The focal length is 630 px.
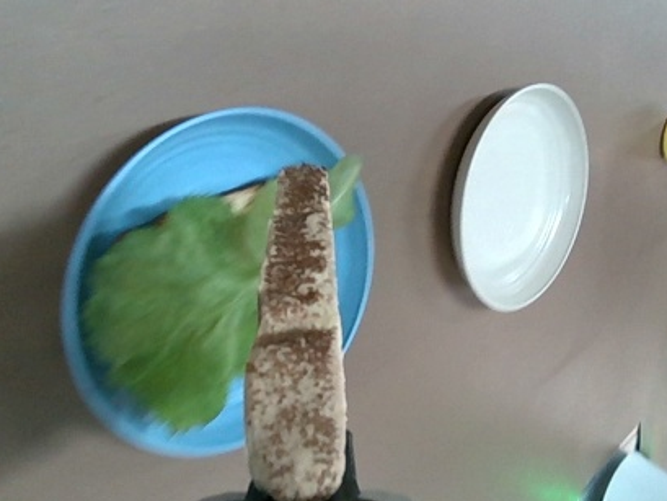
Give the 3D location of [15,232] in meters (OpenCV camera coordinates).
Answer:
(-0.150, -0.009, 0.301)

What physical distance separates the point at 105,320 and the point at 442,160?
293 millimetres

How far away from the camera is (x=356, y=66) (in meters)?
0.421

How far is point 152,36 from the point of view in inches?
12.76

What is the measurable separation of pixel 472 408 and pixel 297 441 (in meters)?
0.516

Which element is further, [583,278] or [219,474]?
[583,278]

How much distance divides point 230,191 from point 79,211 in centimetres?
8.6

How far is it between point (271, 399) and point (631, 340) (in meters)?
0.843

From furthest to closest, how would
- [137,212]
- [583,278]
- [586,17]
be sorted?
1. [583,278]
2. [586,17]
3. [137,212]

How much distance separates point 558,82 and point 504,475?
414mm

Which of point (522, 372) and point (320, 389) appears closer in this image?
point (320, 389)

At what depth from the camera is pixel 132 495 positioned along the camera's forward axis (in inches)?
14.77

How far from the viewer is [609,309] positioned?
0.782m

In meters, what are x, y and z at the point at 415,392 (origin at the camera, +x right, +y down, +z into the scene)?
(0.070, 0.120, 0.541)

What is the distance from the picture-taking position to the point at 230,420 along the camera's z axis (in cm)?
38.9

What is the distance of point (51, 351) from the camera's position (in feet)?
1.068

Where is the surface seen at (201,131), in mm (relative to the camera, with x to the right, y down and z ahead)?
(-71, -64, 339)

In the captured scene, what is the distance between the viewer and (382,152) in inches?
17.91

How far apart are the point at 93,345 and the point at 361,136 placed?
0.222m

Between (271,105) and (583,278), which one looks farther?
(583,278)

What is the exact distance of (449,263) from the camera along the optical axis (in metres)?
0.537

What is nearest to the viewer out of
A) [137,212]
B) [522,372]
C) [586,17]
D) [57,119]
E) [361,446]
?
[57,119]

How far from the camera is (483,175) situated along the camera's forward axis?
53.5 cm
